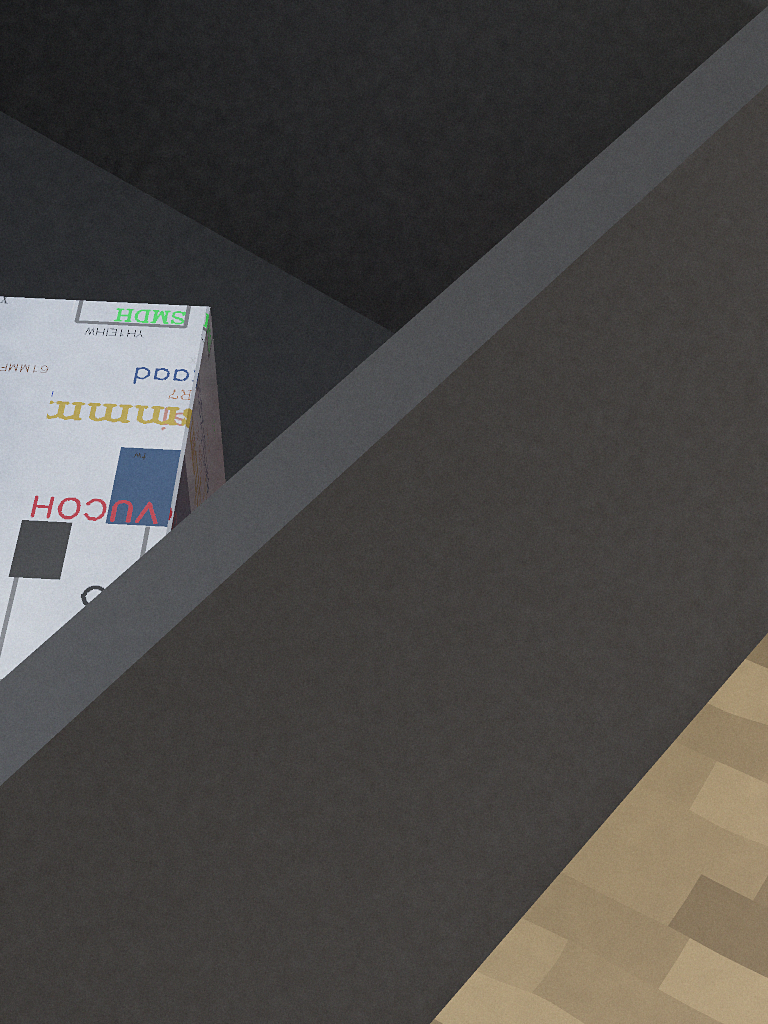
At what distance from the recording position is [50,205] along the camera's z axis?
2.274 feet

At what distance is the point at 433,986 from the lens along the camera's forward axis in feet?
1.623

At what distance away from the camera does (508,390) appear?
36.2 centimetres

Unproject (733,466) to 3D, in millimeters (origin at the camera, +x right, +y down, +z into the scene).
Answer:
(79, -10, 484)

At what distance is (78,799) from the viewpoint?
309mm

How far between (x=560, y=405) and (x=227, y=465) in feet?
0.813

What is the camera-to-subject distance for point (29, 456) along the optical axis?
1.626 ft

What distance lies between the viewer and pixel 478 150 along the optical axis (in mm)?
577

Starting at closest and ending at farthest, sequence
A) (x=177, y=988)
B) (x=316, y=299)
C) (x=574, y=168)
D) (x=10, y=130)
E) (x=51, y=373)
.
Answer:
(x=177, y=988) < (x=51, y=373) < (x=574, y=168) < (x=316, y=299) < (x=10, y=130)

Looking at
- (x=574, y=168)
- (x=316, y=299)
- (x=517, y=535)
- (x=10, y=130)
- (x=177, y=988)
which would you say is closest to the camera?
(x=177, y=988)

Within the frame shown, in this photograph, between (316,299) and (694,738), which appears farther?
(316,299)

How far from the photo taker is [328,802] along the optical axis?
0.387m

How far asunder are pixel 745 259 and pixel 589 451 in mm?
53

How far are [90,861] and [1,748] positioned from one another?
1.42 inches

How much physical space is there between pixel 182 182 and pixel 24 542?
0.755ft

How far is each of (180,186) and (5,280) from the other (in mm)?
63

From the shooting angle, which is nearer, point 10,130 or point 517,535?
point 517,535

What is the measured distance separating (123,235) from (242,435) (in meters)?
0.097

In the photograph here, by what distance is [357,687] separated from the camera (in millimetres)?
372

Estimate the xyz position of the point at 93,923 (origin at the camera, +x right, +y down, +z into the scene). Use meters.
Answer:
(-0.045, 0.064, 0.334)

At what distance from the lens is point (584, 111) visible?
54.1 centimetres

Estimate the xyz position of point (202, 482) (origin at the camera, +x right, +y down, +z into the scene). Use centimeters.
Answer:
(-4.5, -0.7, 53.2)

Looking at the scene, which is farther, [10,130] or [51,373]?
[10,130]
